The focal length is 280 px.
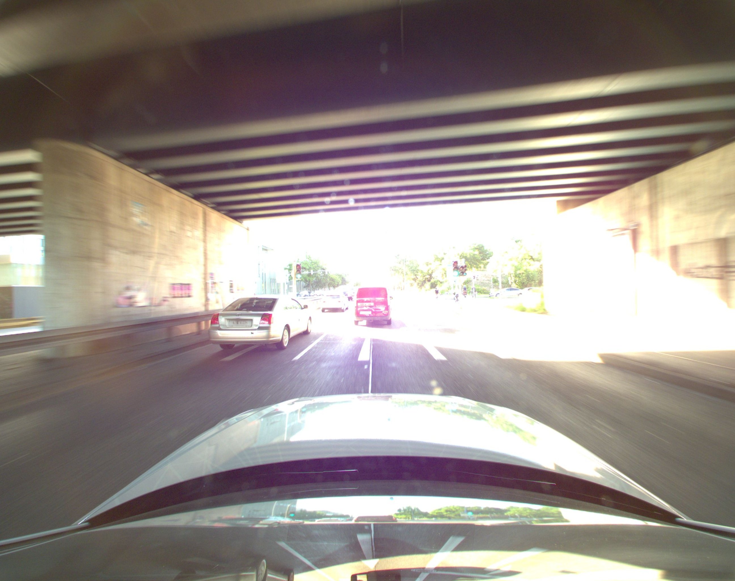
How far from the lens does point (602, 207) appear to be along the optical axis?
10078mm

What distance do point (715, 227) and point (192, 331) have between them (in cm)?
1532

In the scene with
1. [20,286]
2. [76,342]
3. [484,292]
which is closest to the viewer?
[76,342]

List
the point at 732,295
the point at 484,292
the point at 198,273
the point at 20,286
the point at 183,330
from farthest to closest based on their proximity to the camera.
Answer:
1. the point at 484,292
2. the point at 20,286
3. the point at 198,273
4. the point at 183,330
5. the point at 732,295

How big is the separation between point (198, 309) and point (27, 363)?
15.0 feet

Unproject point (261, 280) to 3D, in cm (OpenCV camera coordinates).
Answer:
(-2532, -199, 6278)

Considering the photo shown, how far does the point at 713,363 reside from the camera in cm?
475

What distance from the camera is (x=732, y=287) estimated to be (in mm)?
6473

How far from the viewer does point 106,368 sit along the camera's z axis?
5.14m

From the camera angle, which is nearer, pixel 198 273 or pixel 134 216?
pixel 134 216

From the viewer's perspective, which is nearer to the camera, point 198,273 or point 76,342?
point 76,342

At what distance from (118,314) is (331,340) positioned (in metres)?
5.48

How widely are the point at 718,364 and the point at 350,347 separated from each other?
714 cm

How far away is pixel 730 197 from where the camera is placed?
6.47 metres

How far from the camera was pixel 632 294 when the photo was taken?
29.1 feet

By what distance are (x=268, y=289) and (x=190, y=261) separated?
5981cm

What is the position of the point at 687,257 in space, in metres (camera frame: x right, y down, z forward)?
(8.47, -0.82, 7.38)

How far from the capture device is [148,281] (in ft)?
25.8

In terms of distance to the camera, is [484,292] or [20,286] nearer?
[20,286]

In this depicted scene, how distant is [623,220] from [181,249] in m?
14.9

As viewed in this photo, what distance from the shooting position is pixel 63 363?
523 cm

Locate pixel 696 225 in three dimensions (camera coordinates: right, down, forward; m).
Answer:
(8.43, -1.63, 7.16)

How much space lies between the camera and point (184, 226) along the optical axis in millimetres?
9342
